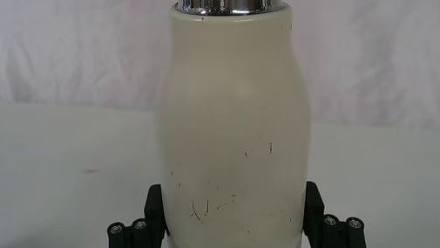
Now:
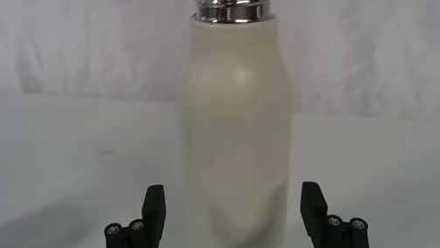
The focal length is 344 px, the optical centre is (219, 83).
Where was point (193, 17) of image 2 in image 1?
[174, 8]
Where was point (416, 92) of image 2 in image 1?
[438, 98]
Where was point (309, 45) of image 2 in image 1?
[319, 48]
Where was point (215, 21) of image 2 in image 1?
[204, 12]
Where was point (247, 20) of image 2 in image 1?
[249, 11]
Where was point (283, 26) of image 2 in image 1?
[290, 27]
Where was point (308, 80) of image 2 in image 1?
[317, 86]
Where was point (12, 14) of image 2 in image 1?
[0, 17]
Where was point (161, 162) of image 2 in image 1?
[154, 181]
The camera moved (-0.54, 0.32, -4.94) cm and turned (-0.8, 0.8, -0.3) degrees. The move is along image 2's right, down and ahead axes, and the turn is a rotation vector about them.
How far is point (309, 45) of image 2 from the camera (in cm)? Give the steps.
In image 1: (319, 48)
Lens distortion: small
With the camera's turn undone = (319, 48) rotated by (0.8, -0.8, 0.3) degrees = (314, 44)
Shift in x = 314 - 309 = 5 px, too small to triangulate
Estimated depth: about 55.9 cm
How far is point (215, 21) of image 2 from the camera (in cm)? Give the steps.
In image 1: (204, 12)
Lens distortion: small
With the camera's turn undone = (204, 12) rotated by (0.8, -0.8, 0.3) degrees = (200, 7)
Shift in x = 200 - 215 = -15 px
Pixels from centre = 200 - 219 = -19 px
Depth = (focal length * move right - pixels from centre * move ahead) / shift = (344 * (-0.54) - (-19) * (-4.94)) / (-15) = (-185.76 - 93.86) / (-15) = -279.62 / (-15) = 18.6 cm
